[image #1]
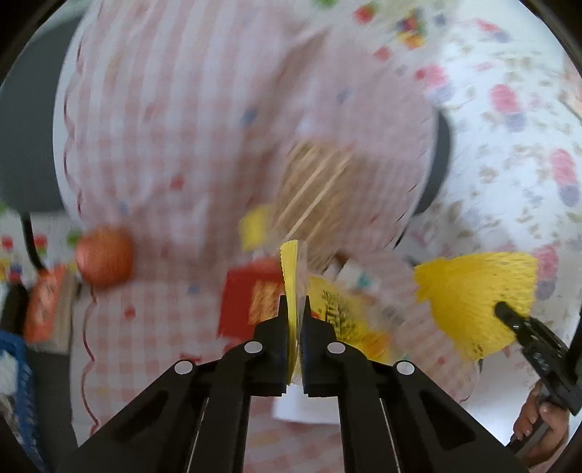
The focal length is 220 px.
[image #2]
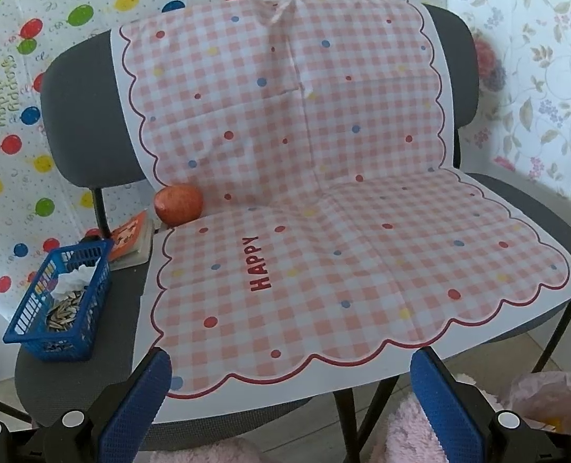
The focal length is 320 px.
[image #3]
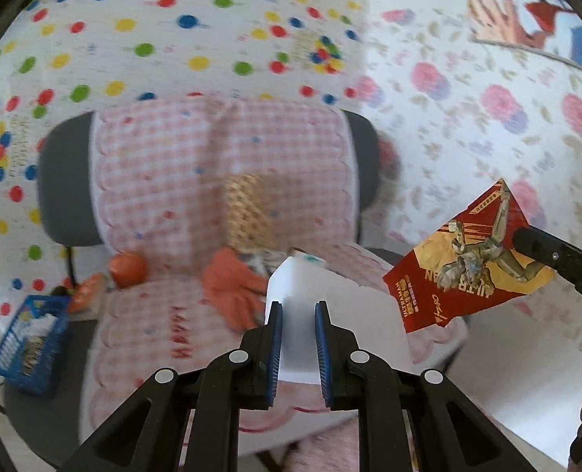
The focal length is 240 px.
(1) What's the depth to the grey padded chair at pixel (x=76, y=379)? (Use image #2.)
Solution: It's 26.3 cm away.
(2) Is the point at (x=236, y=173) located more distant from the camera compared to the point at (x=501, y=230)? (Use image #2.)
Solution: Yes.
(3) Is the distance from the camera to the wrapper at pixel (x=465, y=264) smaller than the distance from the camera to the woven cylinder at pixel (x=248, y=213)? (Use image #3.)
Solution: Yes.
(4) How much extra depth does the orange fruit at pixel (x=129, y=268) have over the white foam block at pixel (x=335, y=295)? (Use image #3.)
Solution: It's 25.6 cm deeper.
